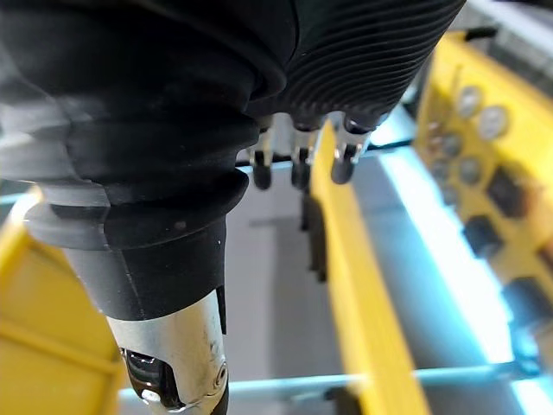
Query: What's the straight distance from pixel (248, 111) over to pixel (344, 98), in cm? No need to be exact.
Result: Roughly 3 cm.
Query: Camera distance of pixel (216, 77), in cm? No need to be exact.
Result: Roughly 5 cm.
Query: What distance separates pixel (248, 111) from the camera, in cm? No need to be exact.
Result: Roughly 10 cm.
